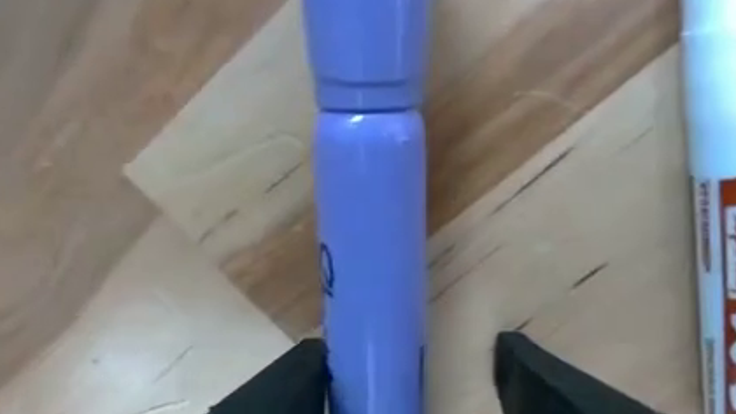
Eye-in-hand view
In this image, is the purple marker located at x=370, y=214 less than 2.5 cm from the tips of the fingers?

No

